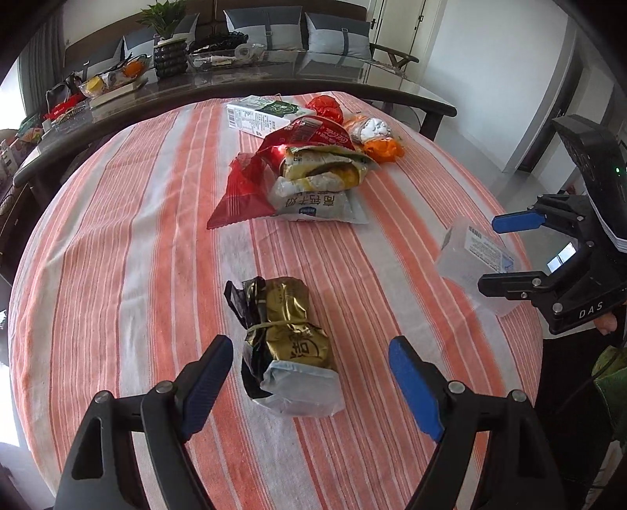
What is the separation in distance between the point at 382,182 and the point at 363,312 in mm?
158

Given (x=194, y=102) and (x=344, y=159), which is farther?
(x=194, y=102)

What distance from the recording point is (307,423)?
113 mm

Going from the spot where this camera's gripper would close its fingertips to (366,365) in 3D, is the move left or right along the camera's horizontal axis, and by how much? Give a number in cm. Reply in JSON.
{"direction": "right", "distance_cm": 3.5}

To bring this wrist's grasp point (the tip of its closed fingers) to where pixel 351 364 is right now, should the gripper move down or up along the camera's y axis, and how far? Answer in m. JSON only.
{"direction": "down", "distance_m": 0.021}

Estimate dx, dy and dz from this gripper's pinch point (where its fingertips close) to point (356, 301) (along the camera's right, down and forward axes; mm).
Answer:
(32, -15, 29)

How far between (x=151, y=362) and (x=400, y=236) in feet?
0.70

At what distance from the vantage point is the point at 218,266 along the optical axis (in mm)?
160

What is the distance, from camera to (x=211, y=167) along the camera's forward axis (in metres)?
0.22

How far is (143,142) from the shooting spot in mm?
245

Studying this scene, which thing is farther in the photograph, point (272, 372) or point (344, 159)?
point (344, 159)

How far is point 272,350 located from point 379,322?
7.9 centimetres

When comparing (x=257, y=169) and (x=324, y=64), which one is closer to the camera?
(x=257, y=169)

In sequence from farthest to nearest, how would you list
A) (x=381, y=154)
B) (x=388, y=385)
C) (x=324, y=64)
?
(x=324, y=64), (x=381, y=154), (x=388, y=385)

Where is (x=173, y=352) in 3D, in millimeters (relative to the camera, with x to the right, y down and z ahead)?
(-83, 50, 124)

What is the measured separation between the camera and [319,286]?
0.530 ft

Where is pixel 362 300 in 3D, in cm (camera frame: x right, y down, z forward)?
(3.6, 2.0, 16.0)

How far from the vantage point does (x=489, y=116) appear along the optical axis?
1395 millimetres

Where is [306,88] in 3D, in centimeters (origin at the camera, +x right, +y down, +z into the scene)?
(-0.6, -37.6, 39.4)

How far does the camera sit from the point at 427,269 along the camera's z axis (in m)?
0.18

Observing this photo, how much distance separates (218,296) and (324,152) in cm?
12.9

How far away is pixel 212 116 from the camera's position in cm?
29.4

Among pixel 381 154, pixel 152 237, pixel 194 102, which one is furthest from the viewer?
pixel 194 102

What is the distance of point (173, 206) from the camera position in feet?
0.61

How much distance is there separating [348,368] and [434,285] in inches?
3.91

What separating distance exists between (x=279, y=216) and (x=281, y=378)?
0.387 feet

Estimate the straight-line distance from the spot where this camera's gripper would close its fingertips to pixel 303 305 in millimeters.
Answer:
16
